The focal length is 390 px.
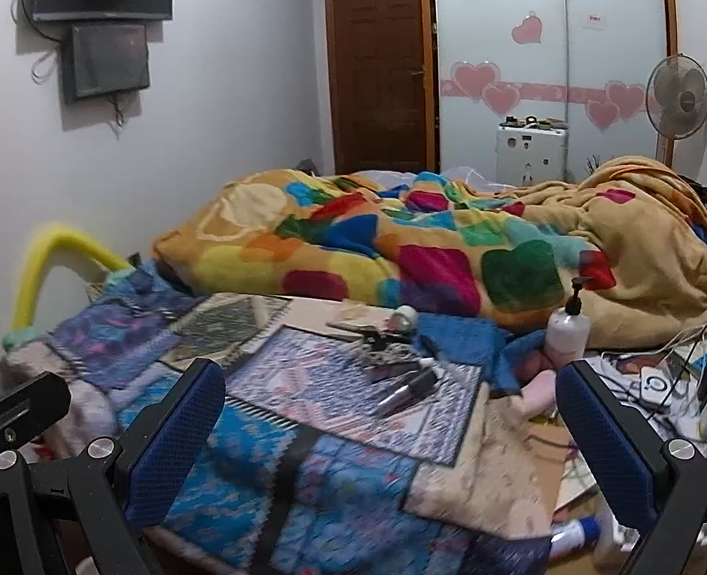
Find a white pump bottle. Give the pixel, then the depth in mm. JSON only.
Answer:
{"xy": [569, 330], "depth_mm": 533}

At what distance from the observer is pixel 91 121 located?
3.818ft

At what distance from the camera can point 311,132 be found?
2910mm

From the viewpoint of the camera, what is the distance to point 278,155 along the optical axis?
2.535 metres

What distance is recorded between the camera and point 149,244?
1588 mm

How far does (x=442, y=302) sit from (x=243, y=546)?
49.3 cm

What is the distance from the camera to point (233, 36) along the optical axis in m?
1.822

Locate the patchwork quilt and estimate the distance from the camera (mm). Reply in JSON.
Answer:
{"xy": [335, 471], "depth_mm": 387}

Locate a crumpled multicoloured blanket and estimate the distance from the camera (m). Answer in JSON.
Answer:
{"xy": [431, 252], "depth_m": 0.717}

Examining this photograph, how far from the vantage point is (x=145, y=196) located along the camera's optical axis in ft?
5.000

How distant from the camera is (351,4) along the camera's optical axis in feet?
8.093

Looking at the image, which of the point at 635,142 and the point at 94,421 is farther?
the point at 635,142

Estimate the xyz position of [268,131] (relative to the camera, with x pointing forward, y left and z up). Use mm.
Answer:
(2363, 562, 992)

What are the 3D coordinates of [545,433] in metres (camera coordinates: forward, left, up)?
(0.461, -0.253, -0.203)

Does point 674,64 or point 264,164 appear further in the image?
point 264,164

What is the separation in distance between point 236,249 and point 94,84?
956 mm

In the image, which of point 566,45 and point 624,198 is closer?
point 624,198

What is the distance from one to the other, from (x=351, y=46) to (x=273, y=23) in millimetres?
725

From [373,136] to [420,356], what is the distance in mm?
2713

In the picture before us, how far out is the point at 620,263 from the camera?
0.633m
